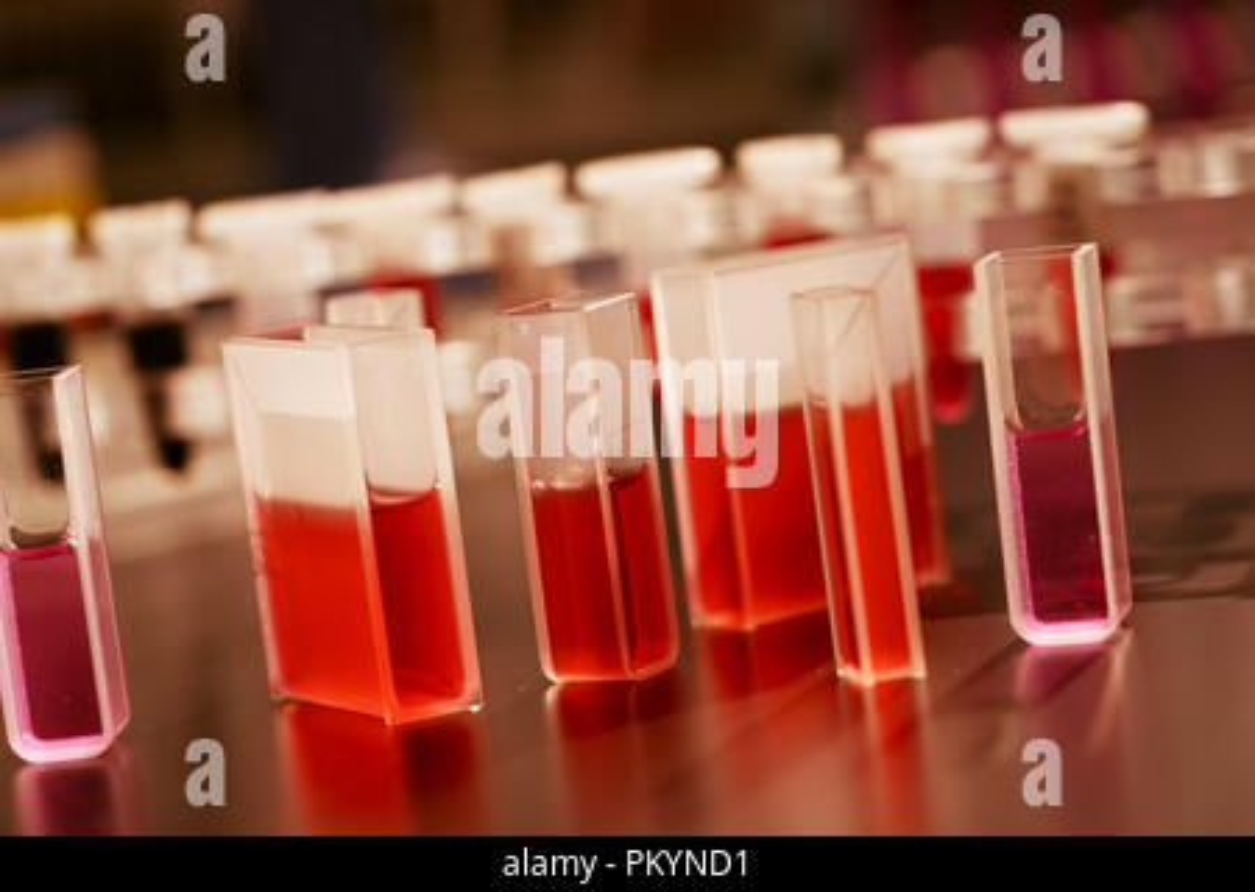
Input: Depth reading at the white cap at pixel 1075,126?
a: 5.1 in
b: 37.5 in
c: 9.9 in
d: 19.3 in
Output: d: 19.3 in
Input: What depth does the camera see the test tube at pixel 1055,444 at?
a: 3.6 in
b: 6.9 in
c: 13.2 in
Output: c: 13.2 in
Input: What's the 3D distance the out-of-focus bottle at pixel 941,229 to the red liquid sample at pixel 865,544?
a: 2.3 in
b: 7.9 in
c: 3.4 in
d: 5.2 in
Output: d: 5.2 in
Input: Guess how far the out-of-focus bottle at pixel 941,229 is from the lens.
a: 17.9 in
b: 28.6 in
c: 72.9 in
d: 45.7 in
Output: a: 17.9 in
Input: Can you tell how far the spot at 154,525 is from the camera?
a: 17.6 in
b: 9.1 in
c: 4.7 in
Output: a: 17.6 in
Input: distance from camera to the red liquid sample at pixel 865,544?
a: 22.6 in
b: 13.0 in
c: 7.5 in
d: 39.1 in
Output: b: 13.0 in
